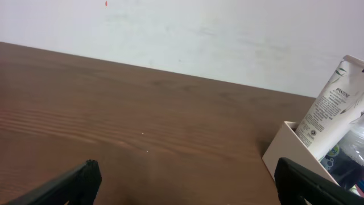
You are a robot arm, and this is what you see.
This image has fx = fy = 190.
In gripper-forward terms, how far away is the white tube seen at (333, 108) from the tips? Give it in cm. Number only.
14.0
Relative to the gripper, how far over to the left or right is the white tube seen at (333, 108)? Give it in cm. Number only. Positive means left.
-19.5
